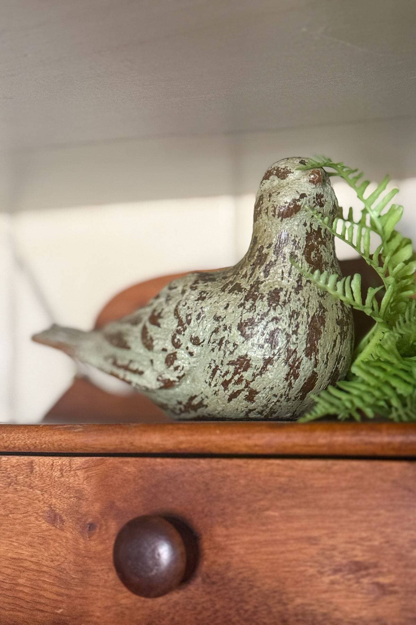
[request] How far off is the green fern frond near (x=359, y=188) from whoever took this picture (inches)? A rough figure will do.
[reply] 16
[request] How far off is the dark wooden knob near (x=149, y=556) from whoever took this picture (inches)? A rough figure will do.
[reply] 13
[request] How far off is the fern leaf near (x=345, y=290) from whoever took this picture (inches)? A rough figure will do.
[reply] 16
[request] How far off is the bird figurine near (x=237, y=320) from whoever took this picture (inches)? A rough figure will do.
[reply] 16
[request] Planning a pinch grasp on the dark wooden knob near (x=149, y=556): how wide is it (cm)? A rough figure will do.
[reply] 3
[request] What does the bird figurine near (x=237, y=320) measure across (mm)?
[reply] 87
